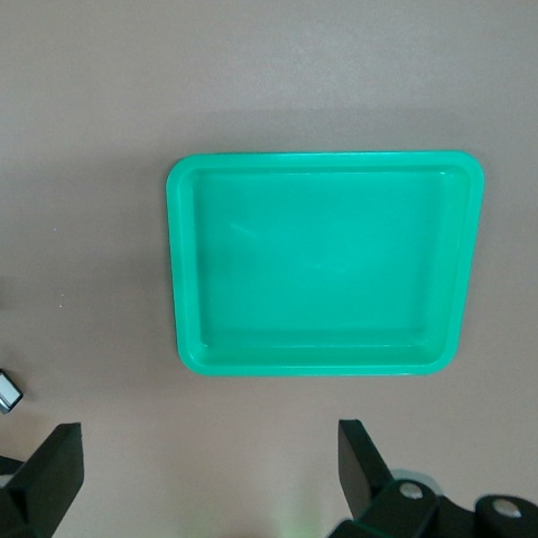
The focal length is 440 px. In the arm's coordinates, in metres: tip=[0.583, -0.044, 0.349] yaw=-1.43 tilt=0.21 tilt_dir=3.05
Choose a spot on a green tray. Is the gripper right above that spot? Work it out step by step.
Green tray: pixel (322, 263)
Where the gripper would land: (241, 225)
Offset right in the image: about 0.093 m
Offset up in the image: about -0.047 m
Image right, in the arm's axes = (cos(yaw), sin(yaw)) = (cos(-1.43), sin(-1.43)) = (0.140, -0.990)
Image up, in the arm's axes = (-sin(yaw), cos(yaw)) = (0.990, 0.140)
Move = offset right * image right + offset up * image up = 0.093 * (0.140, -0.990) + (-0.047) * (0.990, 0.140) = (-0.034, -0.099) m
Goal = tip + move = (0.583, -0.044) + (-0.034, -0.099) = (0.549, -0.143) m
Length of the move = sqrt((-0.034)^2 + (-0.099)^2) = 0.105 m
Lined up (within 0.02 m)? 0.105 >= 0.02, so no
